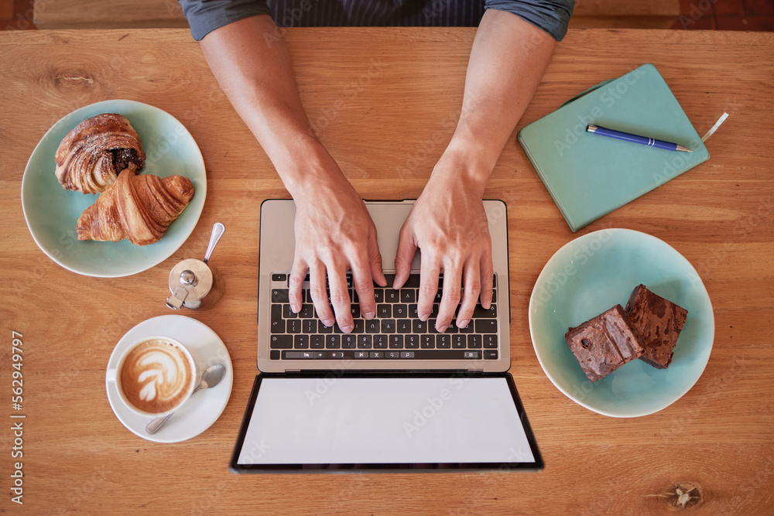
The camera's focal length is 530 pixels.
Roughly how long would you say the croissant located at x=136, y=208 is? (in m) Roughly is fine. About 0.15 metres
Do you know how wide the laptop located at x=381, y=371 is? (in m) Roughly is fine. About 0.31 metres
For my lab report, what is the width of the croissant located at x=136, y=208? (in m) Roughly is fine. About 0.09 metres
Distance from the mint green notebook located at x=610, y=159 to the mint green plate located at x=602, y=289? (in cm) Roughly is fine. About 17 centimetres
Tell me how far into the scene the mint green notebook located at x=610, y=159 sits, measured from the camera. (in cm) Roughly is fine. About 69 centimetres
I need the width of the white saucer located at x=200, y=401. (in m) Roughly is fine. About 0.15 metres
